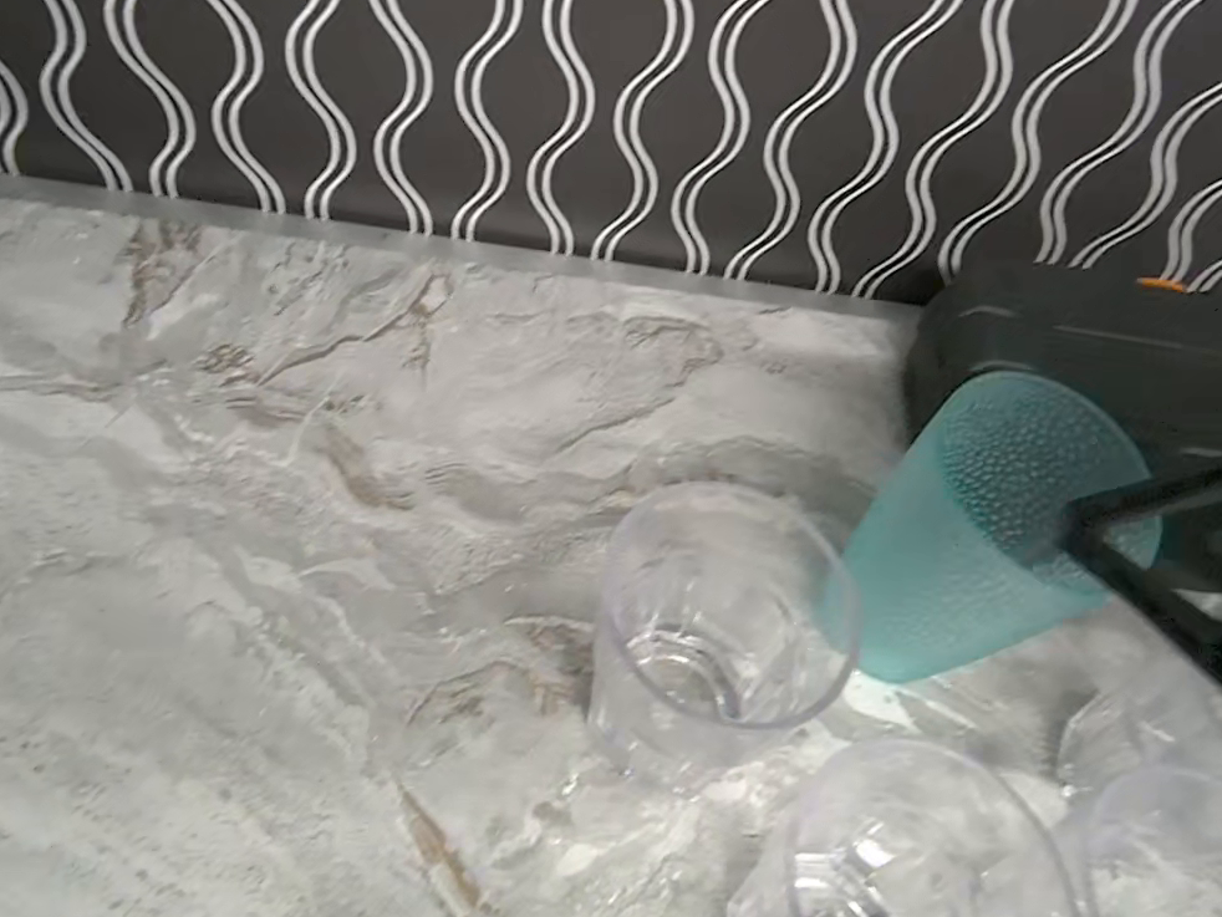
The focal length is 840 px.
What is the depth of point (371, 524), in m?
0.35
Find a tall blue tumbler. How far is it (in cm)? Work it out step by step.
Location: (968, 580)
Edges: (891, 681), (1094, 405)
Apparent size = √((1094 - 891)² + (681 - 405)²) = 343 px
Real size ≈ 12.4 cm
Depth = focal length · real size / apparent size = 840 · 12.4 / 343 = 30.4 cm
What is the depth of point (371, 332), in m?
0.41
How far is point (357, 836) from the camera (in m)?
0.29
